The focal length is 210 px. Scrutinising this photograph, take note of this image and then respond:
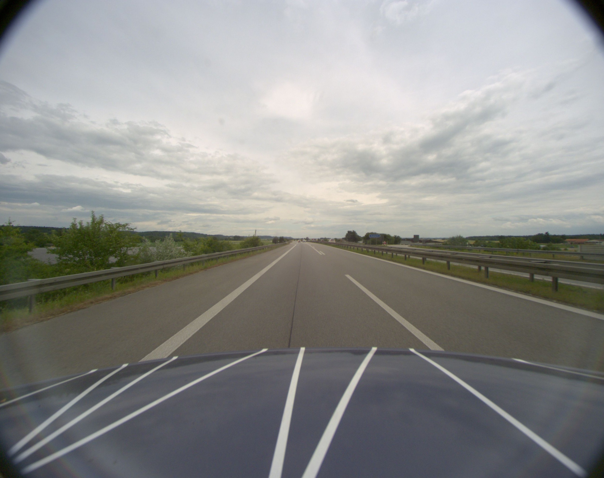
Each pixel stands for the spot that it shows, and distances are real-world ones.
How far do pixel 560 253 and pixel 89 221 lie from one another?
3332 cm

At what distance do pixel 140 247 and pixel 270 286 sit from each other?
433 inches

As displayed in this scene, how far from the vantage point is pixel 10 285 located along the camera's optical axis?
6574 mm

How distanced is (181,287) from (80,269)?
21.3 feet

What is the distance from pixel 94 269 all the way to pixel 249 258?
10369 millimetres

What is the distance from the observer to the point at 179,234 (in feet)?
66.6

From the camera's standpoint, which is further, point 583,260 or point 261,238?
point 261,238

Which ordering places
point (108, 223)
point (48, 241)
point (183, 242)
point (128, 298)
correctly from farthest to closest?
point (183, 242)
point (108, 223)
point (48, 241)
point (128, 298)

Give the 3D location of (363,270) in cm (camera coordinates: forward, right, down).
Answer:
(1082, 309, 150)

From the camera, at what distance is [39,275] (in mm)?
7600

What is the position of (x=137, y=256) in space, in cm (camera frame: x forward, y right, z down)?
(1158, -906, 83)

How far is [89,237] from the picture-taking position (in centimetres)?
985

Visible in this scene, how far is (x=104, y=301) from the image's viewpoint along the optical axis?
19.0 ft

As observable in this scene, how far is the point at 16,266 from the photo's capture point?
24.9 feet

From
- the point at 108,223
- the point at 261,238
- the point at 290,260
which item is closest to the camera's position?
the point at 108,223

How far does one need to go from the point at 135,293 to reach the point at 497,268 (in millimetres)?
11437

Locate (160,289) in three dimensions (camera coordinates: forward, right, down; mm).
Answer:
(7499, -5046, 1687)

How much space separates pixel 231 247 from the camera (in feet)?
72.2

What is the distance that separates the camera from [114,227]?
1111 centimetres

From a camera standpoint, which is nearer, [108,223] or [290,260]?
[108,223]

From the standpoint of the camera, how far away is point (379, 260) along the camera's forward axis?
51.8 ft

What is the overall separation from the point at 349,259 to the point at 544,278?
11812mm

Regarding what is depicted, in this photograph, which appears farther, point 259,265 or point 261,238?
point 261,238
